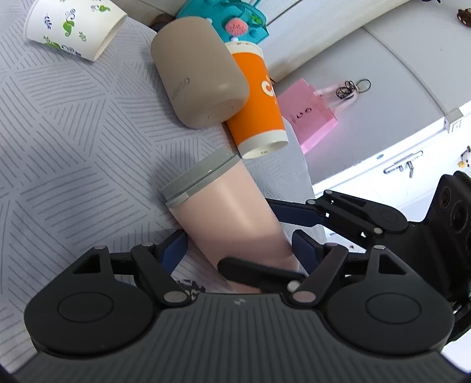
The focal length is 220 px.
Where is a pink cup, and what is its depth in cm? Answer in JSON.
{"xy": [216, 201], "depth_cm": 12.4}
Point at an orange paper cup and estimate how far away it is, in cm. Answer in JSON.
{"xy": [257, 128], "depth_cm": 22.6}
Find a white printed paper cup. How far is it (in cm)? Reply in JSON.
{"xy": [82, 28], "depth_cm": 10.0}
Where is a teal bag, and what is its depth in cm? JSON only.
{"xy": [221, 12], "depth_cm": 53.5}
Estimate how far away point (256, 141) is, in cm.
22.9
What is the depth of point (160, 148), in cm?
17.4
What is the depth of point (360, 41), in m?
0.824
